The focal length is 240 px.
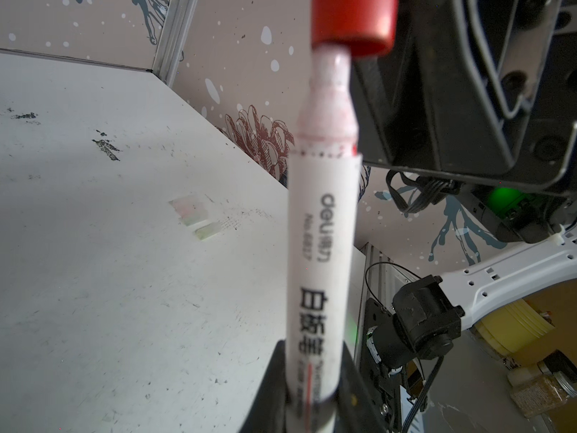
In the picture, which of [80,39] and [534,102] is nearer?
[534,102]

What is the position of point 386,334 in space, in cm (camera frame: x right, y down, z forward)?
(15.4, 17.1, 37.1)

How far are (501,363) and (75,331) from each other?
878 millimetres

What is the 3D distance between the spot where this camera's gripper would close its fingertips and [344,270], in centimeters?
5.6

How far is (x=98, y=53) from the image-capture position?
22.12 inches

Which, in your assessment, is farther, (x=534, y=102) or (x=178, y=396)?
(x=178, y=396)

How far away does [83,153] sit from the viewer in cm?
36.5

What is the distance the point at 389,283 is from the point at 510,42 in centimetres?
57.6

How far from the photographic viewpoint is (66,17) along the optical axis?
48.3 centimetres

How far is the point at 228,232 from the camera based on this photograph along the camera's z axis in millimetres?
413

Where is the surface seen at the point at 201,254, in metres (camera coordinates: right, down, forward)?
(-0.120, 0.049, 0.356)

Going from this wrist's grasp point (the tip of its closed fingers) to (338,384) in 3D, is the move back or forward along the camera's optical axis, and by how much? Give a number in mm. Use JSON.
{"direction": "back", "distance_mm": 31}

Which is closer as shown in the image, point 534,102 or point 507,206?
point 534,102

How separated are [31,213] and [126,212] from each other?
8.2cm

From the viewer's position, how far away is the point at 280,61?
58.1 centimetres

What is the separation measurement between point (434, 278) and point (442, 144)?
0.322 m

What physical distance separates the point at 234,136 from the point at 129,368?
23.02 inches

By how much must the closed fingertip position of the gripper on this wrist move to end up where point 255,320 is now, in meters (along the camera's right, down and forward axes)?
(-0.050, 0.080, 0.237)

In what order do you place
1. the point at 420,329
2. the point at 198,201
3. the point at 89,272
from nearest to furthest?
1. the point at 89,272
2. the point at 420,329
3. the point at 198,201

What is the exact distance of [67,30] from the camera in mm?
497

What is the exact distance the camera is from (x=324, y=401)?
63 millimetres

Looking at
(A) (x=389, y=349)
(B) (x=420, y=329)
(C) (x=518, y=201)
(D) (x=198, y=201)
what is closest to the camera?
(C) (x=518, y=201)

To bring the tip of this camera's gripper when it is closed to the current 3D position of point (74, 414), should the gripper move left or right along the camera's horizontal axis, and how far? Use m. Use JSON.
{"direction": "left", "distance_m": 0.167}

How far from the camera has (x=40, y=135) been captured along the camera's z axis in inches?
13.70

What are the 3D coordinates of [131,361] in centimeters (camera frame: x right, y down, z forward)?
(-14.2, 12.3, 23.8)

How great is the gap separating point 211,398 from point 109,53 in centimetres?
68.8

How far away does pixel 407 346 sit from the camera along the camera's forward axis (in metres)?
0.344
